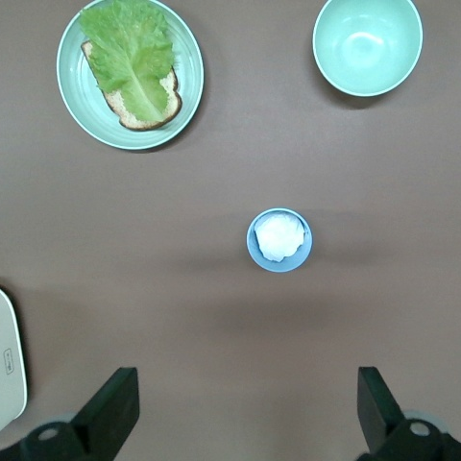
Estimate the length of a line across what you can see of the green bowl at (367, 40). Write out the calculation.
Real size ≈ 13.4 cm
Edges: (313, 48), (421, 48)
Apparent size = 421 − 313 = 108 px
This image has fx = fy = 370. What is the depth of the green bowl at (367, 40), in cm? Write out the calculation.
Depth = focal length × real size ÷ apparent size = 370 × 13.4 ÷ 108 = 45.9 cm
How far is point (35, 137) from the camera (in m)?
0.540
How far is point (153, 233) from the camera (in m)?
0.560
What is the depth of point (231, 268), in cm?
56.6
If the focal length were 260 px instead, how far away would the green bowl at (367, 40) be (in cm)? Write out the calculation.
Depth = focal length × real size ÷ apparent size = 260 × 13.4 ÷ 108 = 32.3 cm
